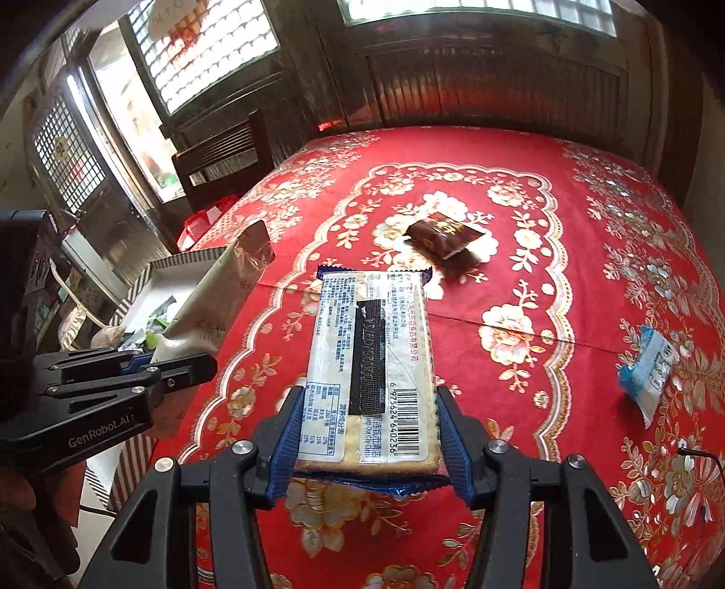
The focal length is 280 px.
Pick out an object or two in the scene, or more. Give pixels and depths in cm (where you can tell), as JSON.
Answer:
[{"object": "clear cracker pack", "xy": [372, 367]}, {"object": "brown snack packet", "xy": [442, 236], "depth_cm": 23.5}, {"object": "small blue packet", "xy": [648, 367]}, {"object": "dark chair", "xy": [222, 154], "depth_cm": 64.3}, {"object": "red flowered tablecloth", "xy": [544, 281], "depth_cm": 20.9}]

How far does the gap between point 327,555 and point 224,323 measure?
0.166m

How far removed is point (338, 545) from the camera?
0.134 metres

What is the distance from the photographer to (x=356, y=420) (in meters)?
0.105

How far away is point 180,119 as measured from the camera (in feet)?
2.274

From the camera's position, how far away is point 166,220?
1.518 meters

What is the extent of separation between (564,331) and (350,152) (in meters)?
0.496

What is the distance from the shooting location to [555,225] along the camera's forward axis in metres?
0.243

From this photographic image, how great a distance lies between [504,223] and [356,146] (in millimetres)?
390

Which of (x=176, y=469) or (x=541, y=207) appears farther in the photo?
(x=541, y=207)

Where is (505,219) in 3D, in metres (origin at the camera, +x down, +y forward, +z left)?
(-0.114, 0.265, -0.154)

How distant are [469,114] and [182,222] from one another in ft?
6.013

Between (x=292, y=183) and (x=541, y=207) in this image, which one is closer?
(x=541, y=207)

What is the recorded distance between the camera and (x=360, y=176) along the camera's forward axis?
0.397 meters

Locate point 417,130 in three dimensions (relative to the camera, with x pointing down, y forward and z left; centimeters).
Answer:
(-41.9, 49.7, -11.4)

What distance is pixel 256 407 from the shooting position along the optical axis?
0.683 feet

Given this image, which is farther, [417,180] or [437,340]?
[417,180]

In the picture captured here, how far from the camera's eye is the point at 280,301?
0.273 meters
